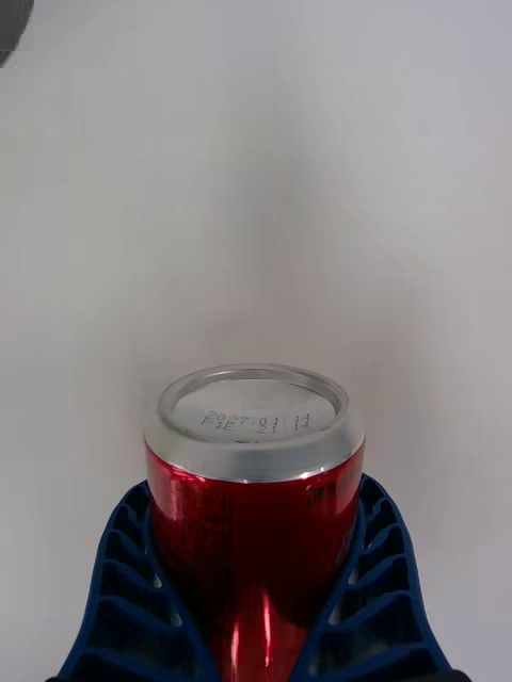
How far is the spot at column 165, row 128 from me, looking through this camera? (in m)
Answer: 0.200
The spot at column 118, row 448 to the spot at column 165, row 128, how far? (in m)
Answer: 0.153
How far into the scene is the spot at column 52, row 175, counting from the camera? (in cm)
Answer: 20.3
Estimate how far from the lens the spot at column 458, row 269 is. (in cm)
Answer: 18.5
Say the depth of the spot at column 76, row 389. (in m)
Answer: 0.193
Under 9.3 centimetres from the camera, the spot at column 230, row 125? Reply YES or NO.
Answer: NO
